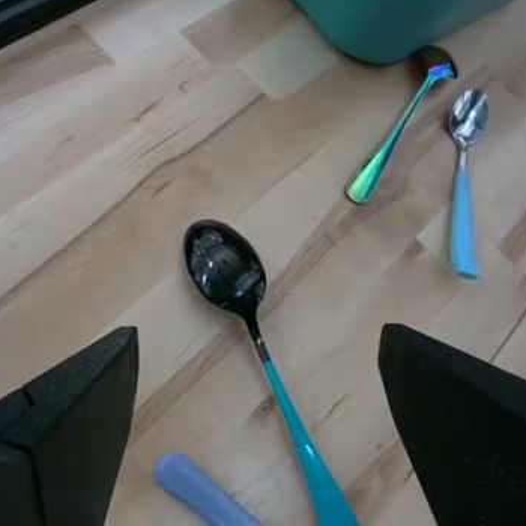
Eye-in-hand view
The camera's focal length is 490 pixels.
For the fingertips to be even with the blue handle at (463, 257), the arm must advance 20 centimeters.
Seen from the wrist camera, the teal-handled spoon at (441, 66) sits off the gripper axis vertically, at 7 centimeters up.
For a straight-on approach to the teal handle at (329, 495), shift the end effector 5 centimeters to the right and 15 centimeters down.
The lateral correction needed for the blue handle at (463, 257) is to the right.
To reach the teal-handled spoon at (441, 66), the hand has to go right.
